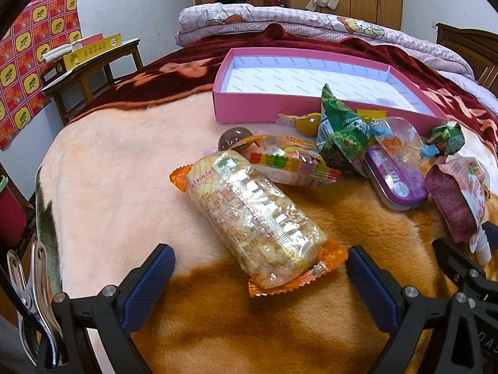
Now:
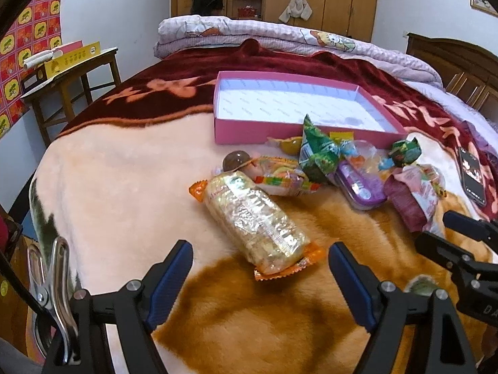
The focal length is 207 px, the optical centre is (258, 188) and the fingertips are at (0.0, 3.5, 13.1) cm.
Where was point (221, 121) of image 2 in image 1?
[221, 95]
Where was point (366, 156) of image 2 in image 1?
[403, 139]
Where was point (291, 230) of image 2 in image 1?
[299, 224]
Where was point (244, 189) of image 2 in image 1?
[236, 172]
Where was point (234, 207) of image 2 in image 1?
[221, 195]
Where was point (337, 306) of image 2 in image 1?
[346, 344]
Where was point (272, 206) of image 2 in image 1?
[273, 192]
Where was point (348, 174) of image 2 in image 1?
[379, 162]
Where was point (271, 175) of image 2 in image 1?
[273, 153]
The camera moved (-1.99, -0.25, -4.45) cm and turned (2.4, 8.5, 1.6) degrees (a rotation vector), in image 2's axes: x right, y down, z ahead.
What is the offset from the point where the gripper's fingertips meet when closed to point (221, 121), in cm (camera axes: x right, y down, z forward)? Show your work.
Same point in image 1: (221, 95)
Lens distortion: small
With the camera's turn undone = (221, 95) rotated by (-2.4, -8.5, -1.6) degrees = (187, 103)
Disparity in x = 187 - 221 = -34 px
Pixels from centre = 187 - 258 = -71 px
Depth = (focal length × move right - pixels from centre × move ahead) / disparity = (207 × (-1.99) - (-71) × (-4.45)) / (-34) = (-411.93 - 315.95) / (-34) = -727.88 / (-34) = 21.4 cm
Right of the camera ≈ -4.1 cm
Down from the camera ≈ -7.2 cm
Offset = (right, down, depth) - fingertips = (-4.1, -7.2, 21.4) - (0.0, 3.5, 13.1) = (-4.1, -10.7, 8.3) cm
Between the fingers? no
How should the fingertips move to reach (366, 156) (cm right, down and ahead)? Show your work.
Same point in image 1: (403, 139)
Lens distortion: too large to triangulate
Estimated depth ≈ 17.7 cm
Right of the camera ≈ 10.3 cm
Down from the camera ≈ -3.0 cm
Offset = (right, down, depth) - fingertips = (10.3, -3.0, 17.7) - (0.0, 3.5, 13.1) = (10.3, -6.5, 4.6) cm
Between the fingers? no
